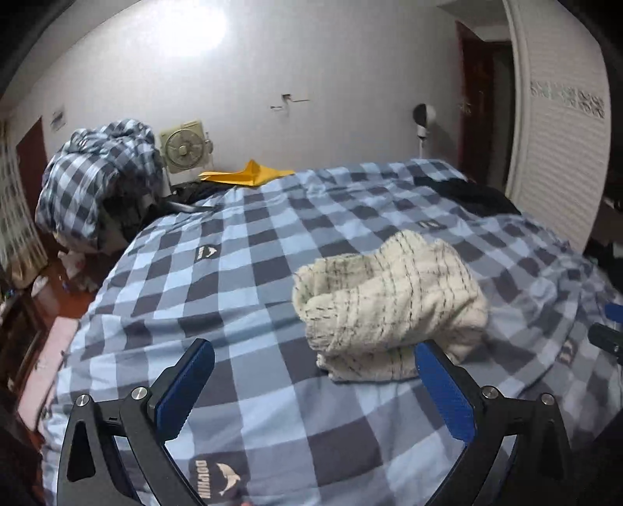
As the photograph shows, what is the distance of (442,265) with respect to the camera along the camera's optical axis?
0.31 meters

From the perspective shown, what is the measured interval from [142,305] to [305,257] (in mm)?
415

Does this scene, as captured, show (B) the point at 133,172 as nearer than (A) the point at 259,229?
No

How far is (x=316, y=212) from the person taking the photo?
29.03 inches

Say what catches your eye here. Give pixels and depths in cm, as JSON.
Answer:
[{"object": "box fan", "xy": [182, 146], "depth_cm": 151.9}, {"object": "blue checked bed cover", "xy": [241, 272], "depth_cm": 52.5}]

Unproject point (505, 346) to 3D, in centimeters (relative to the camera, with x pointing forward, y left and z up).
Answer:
(30.5, -33.1, -13.4)

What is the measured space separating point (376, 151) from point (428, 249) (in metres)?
2.14

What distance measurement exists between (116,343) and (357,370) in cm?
48.0

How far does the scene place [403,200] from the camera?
2.584 ft

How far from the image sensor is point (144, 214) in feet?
2.77

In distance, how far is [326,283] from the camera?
35.0cm

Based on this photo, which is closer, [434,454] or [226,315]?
[434,454]

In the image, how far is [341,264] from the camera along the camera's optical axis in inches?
13.51

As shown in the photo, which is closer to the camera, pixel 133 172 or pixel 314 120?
pixel 133 172

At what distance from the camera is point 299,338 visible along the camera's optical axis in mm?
370

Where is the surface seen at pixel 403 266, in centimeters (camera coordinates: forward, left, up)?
(32.3, -12.4, 0.5)

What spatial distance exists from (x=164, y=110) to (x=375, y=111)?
6.062 feet

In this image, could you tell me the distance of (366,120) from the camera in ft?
6.18
